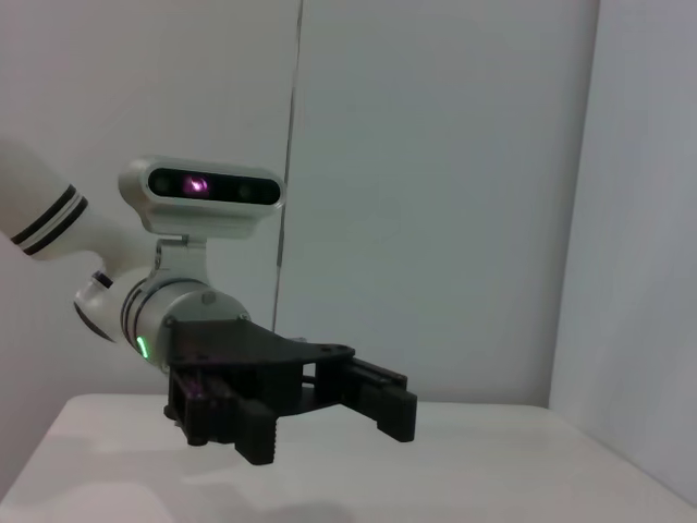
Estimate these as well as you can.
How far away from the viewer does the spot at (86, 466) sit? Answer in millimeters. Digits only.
576
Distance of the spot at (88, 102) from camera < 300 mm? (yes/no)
no
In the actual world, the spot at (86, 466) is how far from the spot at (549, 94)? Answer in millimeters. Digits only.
661
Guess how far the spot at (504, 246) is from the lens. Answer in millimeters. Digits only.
848
